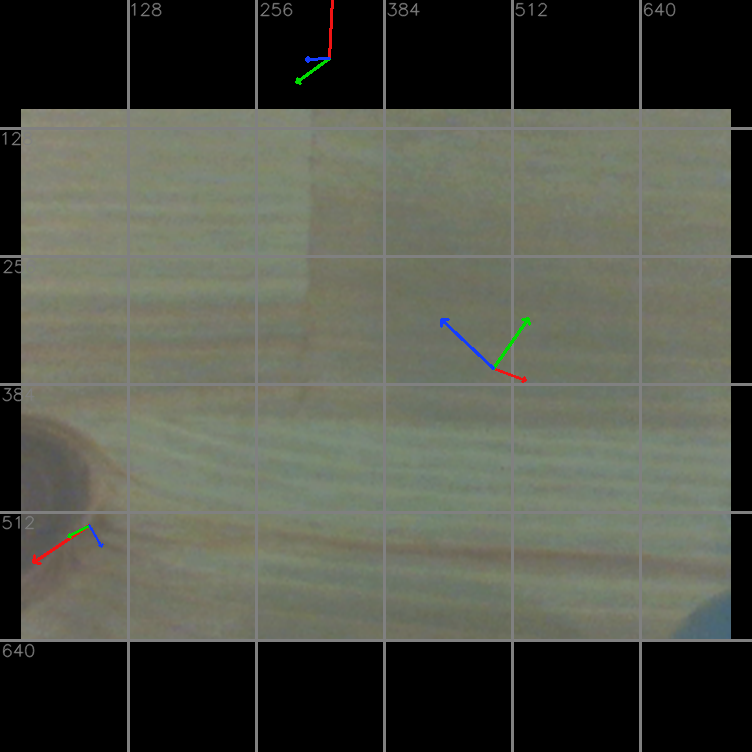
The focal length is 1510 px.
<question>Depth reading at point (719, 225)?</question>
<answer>About 20.0 centimetres from the camera.</answer>
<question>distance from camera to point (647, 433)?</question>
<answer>Looks like 19.4 centimetres.</answer>
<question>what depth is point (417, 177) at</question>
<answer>I'd estimate 20.1 centimetres.</answer>
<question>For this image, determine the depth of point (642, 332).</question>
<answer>Around 19.7 centimetres.</answer>
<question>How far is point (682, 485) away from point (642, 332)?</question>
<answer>Around 2.0 centimetres, point to point.</answer>
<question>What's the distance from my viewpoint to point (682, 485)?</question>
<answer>19.2 centimetres, roughly.</answer>
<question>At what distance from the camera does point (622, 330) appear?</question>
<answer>It's roughly 19.7 centimetres from the lens.</answer>
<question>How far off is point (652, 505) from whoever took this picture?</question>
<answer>It's roughly 19.1 centimetres from the lens.</answer>
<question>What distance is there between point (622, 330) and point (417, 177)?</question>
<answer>It comes to 3.3 centimetres.</answer>
